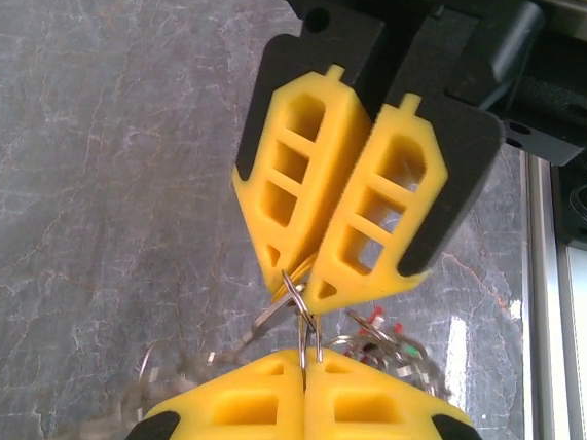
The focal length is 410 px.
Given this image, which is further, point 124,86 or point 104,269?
point 124,86

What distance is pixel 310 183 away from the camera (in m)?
0.101

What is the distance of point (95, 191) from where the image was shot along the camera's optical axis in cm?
31.4

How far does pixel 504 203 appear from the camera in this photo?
0.330m

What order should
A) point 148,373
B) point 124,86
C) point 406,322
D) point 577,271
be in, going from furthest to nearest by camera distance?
point 124,86 → point 577,271 → point 406,322 → point 148,373

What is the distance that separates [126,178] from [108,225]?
4.3cm

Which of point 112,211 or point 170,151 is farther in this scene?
point 170,151

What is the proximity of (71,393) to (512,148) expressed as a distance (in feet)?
1.280

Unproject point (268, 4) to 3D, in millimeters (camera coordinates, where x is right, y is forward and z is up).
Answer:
(-28, 452, 242)

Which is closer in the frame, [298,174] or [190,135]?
[298,174]

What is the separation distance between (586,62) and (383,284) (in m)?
0.068

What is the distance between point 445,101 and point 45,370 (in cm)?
27.2

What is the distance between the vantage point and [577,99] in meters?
0.093

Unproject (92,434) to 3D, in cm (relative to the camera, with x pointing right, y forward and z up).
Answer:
(-11.5, 23.1, -12.3)

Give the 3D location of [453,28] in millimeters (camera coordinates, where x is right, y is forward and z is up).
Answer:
(32, 79, 38)

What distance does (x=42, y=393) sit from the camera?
0.241 metres

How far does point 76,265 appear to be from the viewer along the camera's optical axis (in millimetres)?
282

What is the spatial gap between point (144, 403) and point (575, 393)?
27.2 centimetres

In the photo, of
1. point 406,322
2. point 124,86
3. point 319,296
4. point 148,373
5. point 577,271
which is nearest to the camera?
point 319,296

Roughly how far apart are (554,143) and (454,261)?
200 millimetres

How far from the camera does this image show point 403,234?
9.1 centimetres

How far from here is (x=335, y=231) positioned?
3.95 inches

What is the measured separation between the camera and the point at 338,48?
0.092m
